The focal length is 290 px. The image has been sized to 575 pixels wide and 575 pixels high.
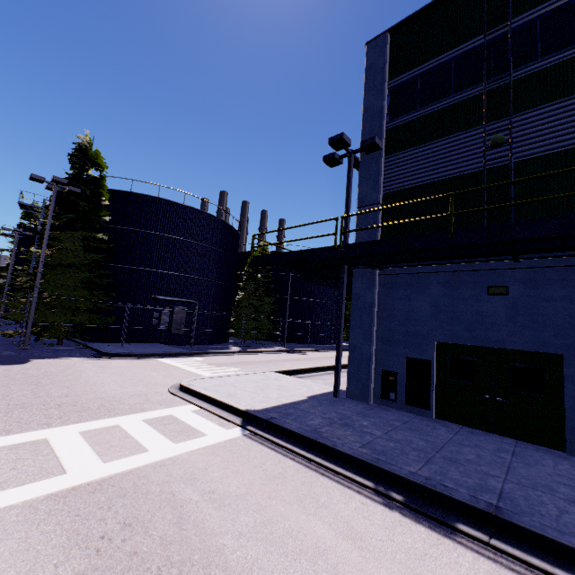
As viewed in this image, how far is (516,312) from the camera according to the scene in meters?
8.02

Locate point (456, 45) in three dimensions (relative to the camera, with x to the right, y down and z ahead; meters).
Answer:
(5.99, -8.57, 10.17)

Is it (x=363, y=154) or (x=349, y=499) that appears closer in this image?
(x=349, y=499)

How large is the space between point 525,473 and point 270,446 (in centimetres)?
528

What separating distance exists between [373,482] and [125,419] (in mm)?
6302

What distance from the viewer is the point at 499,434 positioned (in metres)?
8.02

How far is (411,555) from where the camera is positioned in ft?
12.4

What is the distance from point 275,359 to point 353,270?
488 inches

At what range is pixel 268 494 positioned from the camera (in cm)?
484

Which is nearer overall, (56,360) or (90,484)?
(90,484)

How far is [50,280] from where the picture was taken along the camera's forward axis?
18.0 meters

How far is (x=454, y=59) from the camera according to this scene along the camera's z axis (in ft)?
33.6

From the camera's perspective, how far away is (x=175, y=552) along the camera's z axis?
352cm

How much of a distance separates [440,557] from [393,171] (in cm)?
1106

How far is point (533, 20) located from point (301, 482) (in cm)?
1427

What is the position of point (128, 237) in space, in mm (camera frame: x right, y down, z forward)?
(-12798, -4024, 23203)

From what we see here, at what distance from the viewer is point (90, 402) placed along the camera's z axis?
343 inches

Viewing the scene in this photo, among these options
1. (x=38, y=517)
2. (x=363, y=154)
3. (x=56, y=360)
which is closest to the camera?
(x=38, y=517)

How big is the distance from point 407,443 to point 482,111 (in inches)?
406

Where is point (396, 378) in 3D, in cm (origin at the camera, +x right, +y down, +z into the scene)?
(375, 313, 988)

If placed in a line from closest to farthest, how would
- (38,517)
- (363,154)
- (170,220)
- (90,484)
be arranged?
(38,517) < (90,484) < (363,154) < (170,220)

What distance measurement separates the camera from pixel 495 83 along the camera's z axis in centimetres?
919

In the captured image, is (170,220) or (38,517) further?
(170,220)
